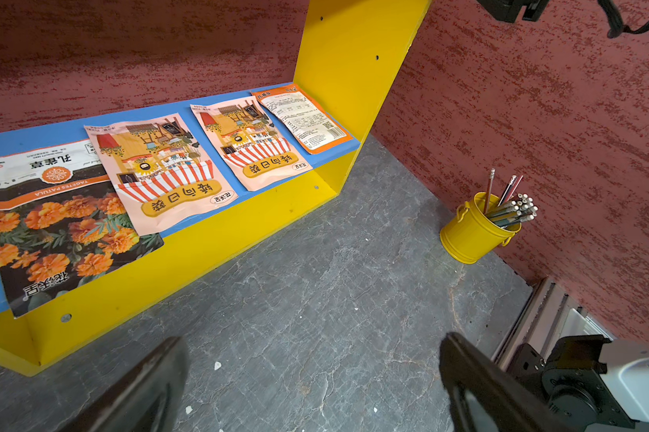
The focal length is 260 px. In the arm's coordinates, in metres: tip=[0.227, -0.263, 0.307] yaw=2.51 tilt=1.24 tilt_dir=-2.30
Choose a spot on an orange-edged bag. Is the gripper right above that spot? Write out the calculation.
Orange-edged bag: at (314, 127)
Spot straight below the gripper: (244, 428)
Offset right in the picture: about 0.043 m
Offset up in the picture: about 0.370 m
Picture right, in the arm's axes = (cos(yaw), sin(yaw)) = (cos(2.51), sin(2.51)) = (-0.807, 0.590)
Picture up, in the arm's axes = (-sin(yaw), cos(yaw)) = (-0.590, -0.807)
Move = offset right * picture right + offset up * picture up = 0.043 * (-0.807, 0.590) + 0.370 * (-0.590, -0.807) = (-0.253, -0.273) m
New position = tip + move = (0.227, -0.263) + (-0.253, -0.273) = (-0.026, -0.536) m
Distance to move = sqrt((-0.253)^2 + (-0.273)^2) = 0.372 m
Lined up (within 0.02 m)? 0.372 >= 0.02, so no
